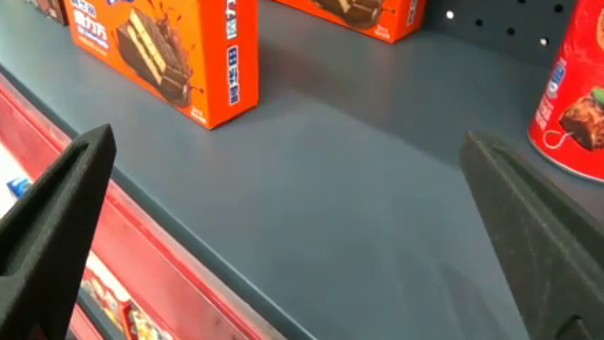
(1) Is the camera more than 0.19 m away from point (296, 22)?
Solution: yes
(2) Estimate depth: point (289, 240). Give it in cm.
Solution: 22.4 cm
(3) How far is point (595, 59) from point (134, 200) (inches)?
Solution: 10.1 in
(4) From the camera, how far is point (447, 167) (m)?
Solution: 0.275 m
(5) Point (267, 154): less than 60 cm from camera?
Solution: yes
